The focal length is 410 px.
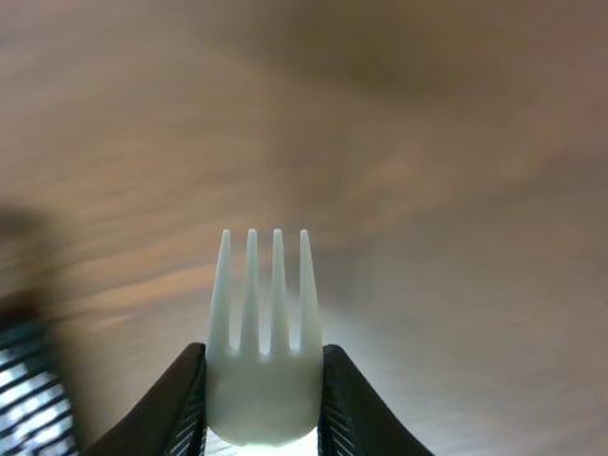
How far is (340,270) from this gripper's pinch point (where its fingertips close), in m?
0.170

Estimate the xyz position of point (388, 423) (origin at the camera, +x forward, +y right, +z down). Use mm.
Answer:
(64, 13, 30)

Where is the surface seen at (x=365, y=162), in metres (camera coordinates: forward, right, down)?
(0.255, 0.036, -0.040)

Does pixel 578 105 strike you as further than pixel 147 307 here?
No

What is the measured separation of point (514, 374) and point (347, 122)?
0.179 meters

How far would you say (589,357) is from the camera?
0.250m

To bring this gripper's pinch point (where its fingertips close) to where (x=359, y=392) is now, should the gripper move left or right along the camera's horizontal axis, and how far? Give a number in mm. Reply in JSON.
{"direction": "right", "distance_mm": 20}

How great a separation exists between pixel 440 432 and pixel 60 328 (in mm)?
268

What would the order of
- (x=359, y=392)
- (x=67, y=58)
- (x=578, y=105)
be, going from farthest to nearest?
(x=67, y=58)
(x=578, y=105)
(x=359, y=392)

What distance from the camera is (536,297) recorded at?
251 millimetres

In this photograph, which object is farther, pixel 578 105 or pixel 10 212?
pixel 10 212

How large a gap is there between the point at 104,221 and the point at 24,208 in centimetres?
6.6

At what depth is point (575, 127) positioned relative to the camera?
9.56 inches

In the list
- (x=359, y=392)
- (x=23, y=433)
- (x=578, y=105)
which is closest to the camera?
(x=359, y=392)

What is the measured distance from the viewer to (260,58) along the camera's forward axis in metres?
0.258

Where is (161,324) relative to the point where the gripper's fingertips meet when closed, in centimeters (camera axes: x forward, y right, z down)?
(18.1, -8.9, 3.3)

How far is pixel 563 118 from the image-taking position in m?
0.243

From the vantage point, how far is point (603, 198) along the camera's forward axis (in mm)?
244

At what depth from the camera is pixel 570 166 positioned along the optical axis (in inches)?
9.63

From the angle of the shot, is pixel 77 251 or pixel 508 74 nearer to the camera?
pixel 508 74

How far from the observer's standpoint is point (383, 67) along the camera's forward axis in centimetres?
25.1

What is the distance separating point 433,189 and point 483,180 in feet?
0.090

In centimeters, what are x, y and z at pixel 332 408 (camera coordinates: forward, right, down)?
(8.4, 0.6, 3.7)

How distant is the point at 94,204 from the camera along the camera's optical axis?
10.85 inches

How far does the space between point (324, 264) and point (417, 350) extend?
0.076 meters

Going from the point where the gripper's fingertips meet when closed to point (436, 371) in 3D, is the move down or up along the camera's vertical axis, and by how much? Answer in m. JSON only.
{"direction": "down", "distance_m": 0.053}

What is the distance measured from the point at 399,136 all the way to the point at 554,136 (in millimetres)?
83
